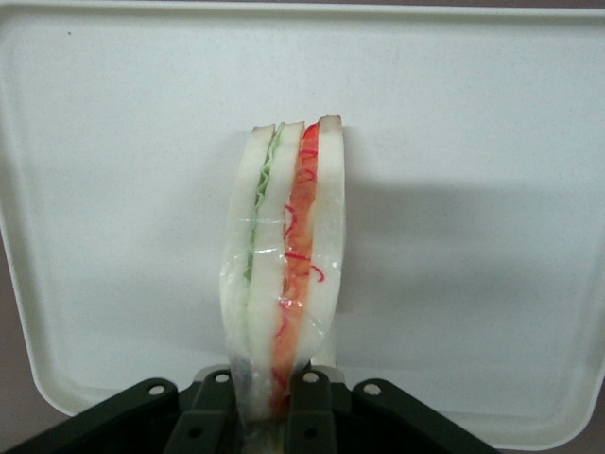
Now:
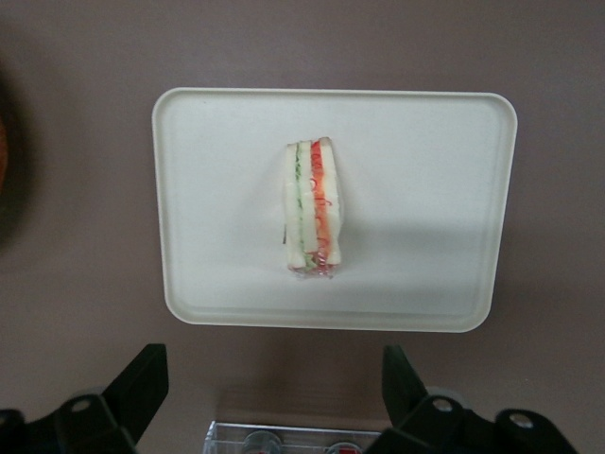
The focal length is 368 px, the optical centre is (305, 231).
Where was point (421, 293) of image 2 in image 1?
[466, 381]
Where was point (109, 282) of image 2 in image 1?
out of view
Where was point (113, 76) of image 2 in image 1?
out of view
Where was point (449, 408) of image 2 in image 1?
on the gripper
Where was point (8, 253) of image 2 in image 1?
out of view
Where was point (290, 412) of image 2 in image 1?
out of view
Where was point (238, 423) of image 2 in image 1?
out of view
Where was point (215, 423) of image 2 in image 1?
out of view
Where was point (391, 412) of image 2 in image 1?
on the gripper
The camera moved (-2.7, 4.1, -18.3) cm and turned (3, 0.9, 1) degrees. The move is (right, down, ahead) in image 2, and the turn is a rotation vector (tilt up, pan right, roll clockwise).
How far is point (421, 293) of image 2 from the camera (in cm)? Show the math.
Same point in image 1: (466, 381)
Lens distortion: small
Without the rotation = (466, 381) rotated by (-3, -0.9, -1) degrees = (466, 400)
Parallax in y = 400 − 293 = 107 px
Pixels from centre = 400 − 231 = 169 px
Depth = (focal length × move down − pixels from centre × move ahead) ÷ parallax = (368 × 4.1 − 169 × (-18.3)) ÷ 107 = (1508.8 − (-3092.7)) ÷ 107 = 4601.5 ÷ 107 = 43.0 cm
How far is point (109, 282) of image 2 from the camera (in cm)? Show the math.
Same point in image 1: out of view, so can't triangulate
Depth by eye ≈ 43.9 cm
